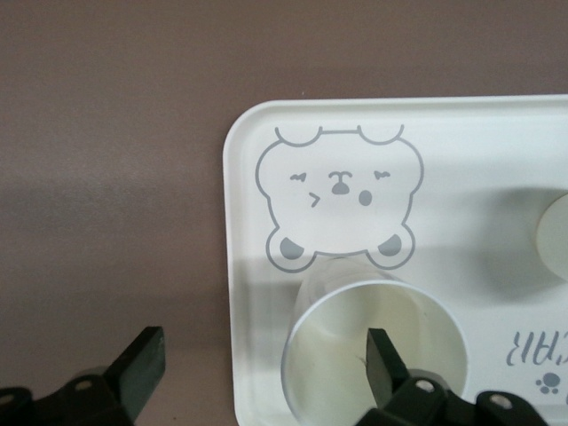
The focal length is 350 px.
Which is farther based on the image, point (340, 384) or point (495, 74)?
point (495, 74)

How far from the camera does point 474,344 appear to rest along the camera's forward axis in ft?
0.740

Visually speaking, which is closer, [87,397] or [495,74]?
[87,397]

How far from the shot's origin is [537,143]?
0.696 ft

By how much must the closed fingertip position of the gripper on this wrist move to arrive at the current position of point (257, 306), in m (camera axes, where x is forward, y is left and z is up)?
(0.056, 0.008, 0.005)

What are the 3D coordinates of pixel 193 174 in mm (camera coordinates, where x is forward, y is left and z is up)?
(215, 59, 27)

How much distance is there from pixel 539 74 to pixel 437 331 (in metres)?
0.171

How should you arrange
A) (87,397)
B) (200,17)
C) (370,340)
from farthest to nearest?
1. (200,17)
2. (370,340)
3. (87,397)

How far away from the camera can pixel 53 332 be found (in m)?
0.225

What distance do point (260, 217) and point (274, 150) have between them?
0.139ft

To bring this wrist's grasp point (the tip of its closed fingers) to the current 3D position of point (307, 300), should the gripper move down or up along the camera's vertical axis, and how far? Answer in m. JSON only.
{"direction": "up", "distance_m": 0.022}

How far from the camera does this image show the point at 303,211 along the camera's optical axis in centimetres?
21.5

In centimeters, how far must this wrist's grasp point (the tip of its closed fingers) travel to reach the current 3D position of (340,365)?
5.8

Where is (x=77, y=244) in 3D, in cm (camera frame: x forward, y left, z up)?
(21.9, 13.4, -1.8)

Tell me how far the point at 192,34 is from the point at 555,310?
29.1 centimetres

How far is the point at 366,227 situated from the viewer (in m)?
0.216

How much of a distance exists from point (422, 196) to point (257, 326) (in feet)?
0.435

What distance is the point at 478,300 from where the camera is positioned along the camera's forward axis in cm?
22.3

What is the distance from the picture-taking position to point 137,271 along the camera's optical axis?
22.1 centimetres

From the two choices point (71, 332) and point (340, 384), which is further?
point (71, 332)

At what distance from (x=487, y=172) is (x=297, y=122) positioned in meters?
0.123

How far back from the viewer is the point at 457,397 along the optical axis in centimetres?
10.7

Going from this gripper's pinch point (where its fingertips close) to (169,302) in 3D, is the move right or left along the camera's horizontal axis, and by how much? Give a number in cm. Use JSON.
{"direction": "left", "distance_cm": 6.6}

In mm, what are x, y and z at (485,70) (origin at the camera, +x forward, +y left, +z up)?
(210, -122, 90)

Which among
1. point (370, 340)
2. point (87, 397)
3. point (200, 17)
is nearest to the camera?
point (87, 397)

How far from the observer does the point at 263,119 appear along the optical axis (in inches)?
8.15

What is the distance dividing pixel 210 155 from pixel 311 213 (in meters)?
0.073
